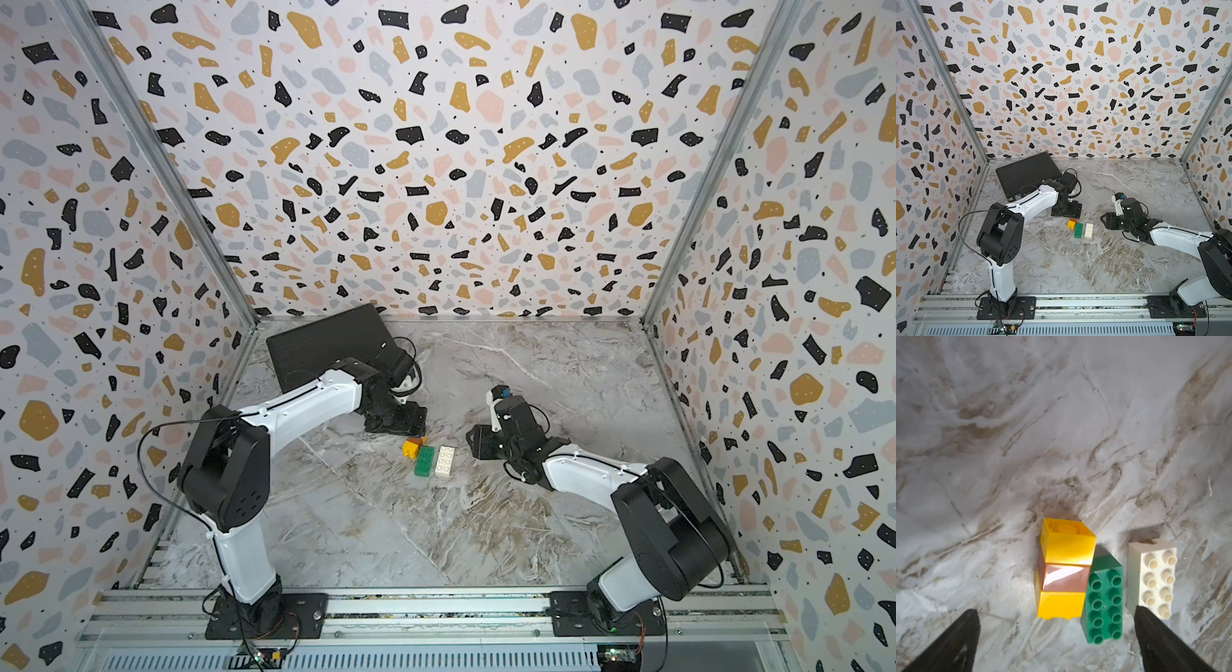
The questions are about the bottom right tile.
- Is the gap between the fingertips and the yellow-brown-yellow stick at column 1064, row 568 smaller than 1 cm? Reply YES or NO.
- NO
